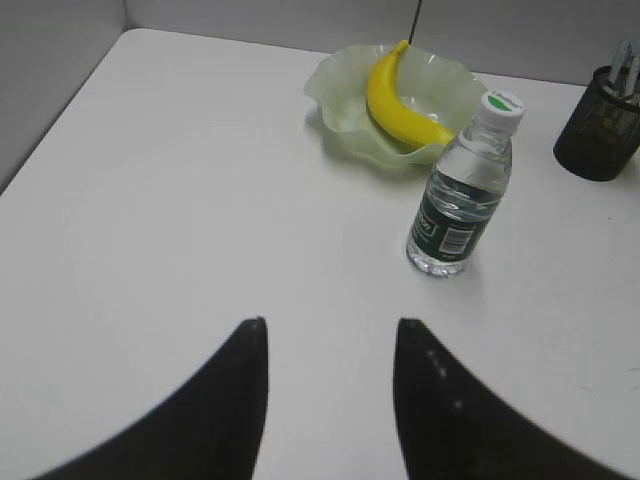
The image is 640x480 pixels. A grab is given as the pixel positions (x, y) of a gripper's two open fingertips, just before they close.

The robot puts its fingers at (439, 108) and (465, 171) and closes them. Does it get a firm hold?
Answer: No

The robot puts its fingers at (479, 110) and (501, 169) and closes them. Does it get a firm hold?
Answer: Yes

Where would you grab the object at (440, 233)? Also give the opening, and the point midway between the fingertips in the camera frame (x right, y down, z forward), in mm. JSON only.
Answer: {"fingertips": [[450, 117], [516, 166]], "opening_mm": 64, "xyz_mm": [118, -59, 360]}

